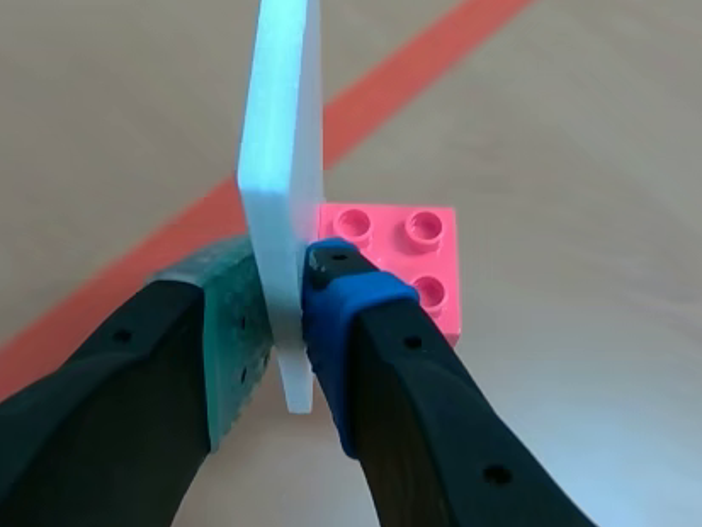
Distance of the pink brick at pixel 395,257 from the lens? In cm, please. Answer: ~14.9 cm
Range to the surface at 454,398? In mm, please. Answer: ~74 mm
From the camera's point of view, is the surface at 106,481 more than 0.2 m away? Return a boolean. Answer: false
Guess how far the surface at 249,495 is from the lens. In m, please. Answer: ~0.172 m
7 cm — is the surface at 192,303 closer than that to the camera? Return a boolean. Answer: false
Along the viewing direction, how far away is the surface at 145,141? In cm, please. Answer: ~22.0 cm
